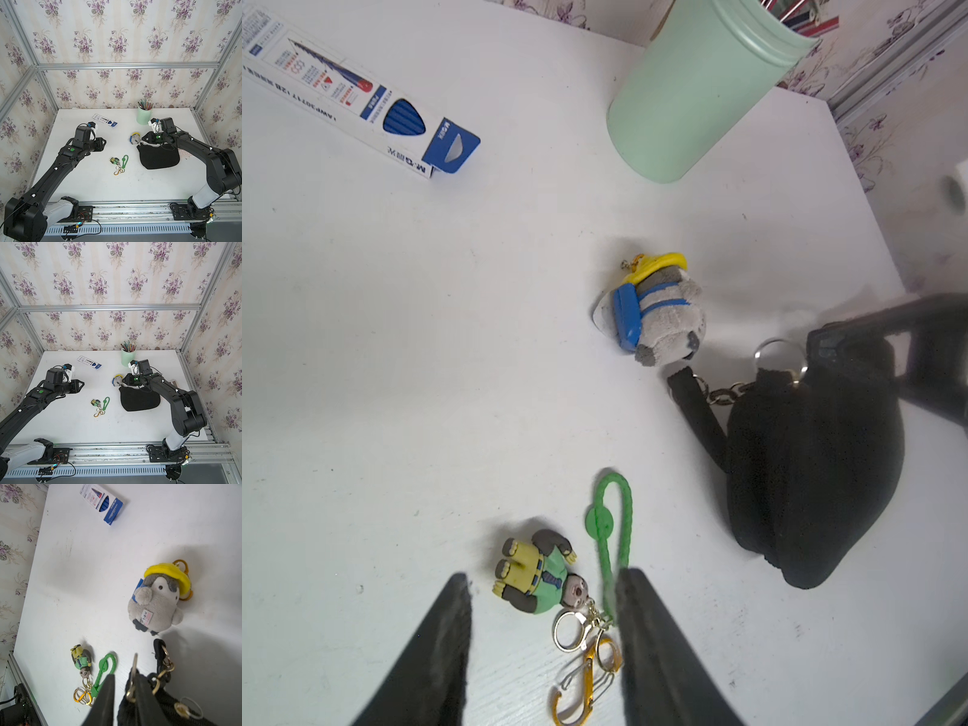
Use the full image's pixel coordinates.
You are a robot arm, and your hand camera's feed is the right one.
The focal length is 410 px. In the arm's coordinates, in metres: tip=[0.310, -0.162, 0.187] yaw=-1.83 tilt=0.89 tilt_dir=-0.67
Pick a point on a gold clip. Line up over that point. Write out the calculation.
Gold clip: pixel (588, 667)
Going straight down, the gripper lands at: (422, 536)
Gap right in the picture ≈ 0.108 m
Gap up in the picture ≈ -0.076 m
Picture right, in the arm's axes = (cos(yaw), sin(yaw)) = (cos(-1.83), sin(-1.83)) = (-0.256, -0.967)
Picture up, in the arm's axes = (-sin(yaw), cos(yaw)) = (0.967, -0.256)
Move = gap right · picture right + gap up · picture up = 0.108 · (-0.256, -0.967) + (-0.076) · (0.967, -0.256) = (-0.101, -0.085) m
Target = tip + move = (0.310, -0.162) + (-0.101, -0.085) = (0.209, -0.247) m
Distance to move = √((-0.101)² + (-0.085)²) = 0.132 m
Lined up before the move (within 0.02 m)? 0.132 ≥ 0.02, so no
